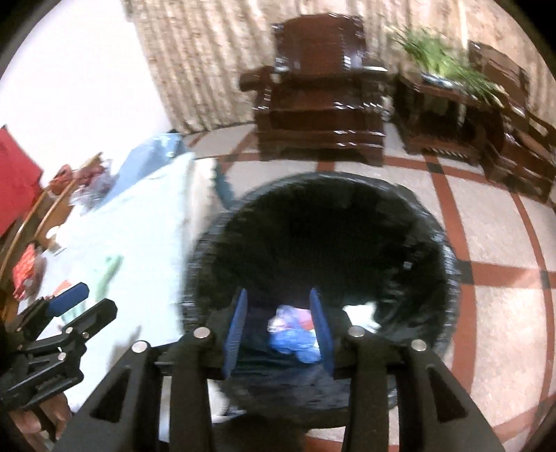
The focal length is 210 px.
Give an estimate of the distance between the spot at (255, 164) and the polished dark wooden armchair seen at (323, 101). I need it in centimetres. The real-world distance between the spot at (255, 164) and the polished dark wooden armchair seen at (323, 101) is approximately 62.1 centimetres.
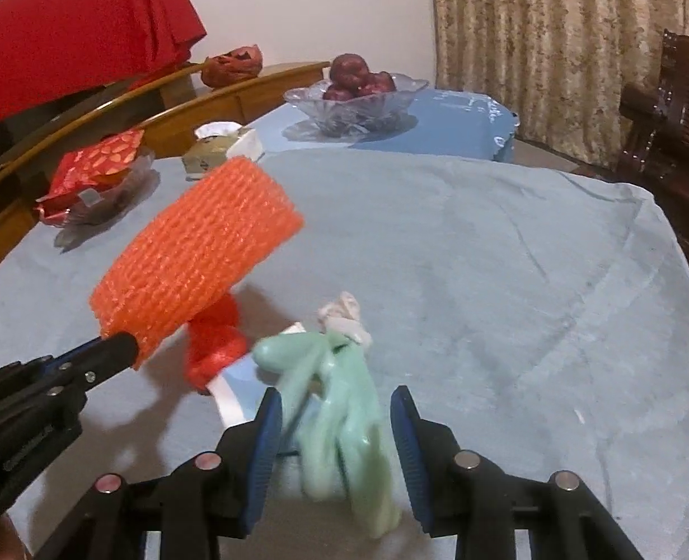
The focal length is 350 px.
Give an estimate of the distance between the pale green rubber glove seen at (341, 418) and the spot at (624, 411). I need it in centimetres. The real-world distance between the pale green rubber glove seen at (341, 418) and the spot at (624, 411) is approximately 19.3 centimetres.
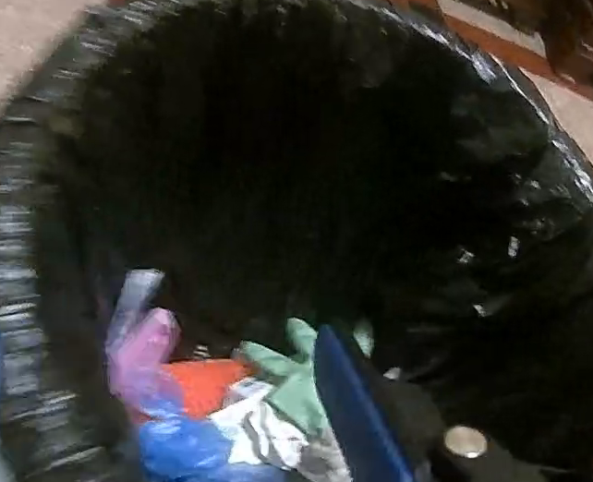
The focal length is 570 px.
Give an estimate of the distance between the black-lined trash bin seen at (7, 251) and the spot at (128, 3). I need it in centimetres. The real-world distance between the black-lined trash bin seen at (7, 251) and the spot at (128, 3) is approximately 13.6 centimetres.
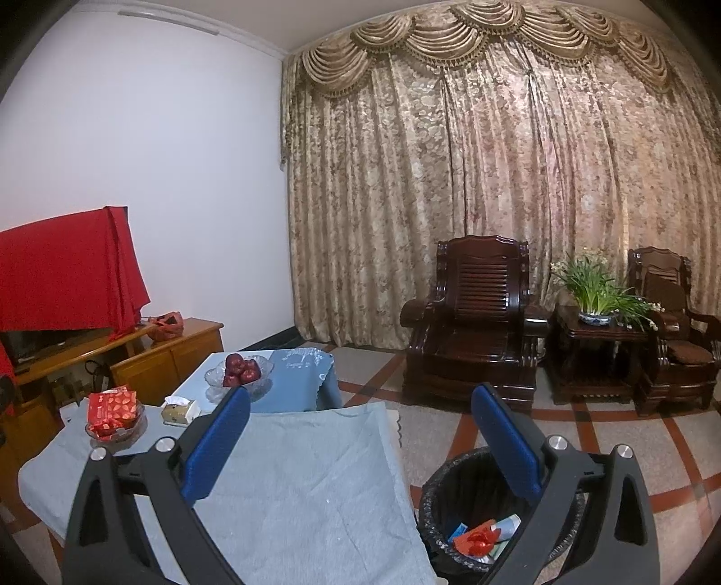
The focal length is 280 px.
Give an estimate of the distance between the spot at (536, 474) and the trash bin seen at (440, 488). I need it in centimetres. The real-world distance between the spot at (536, 474) and the trash bin seen at (440, 488) is approximately 51.3 centimetres.
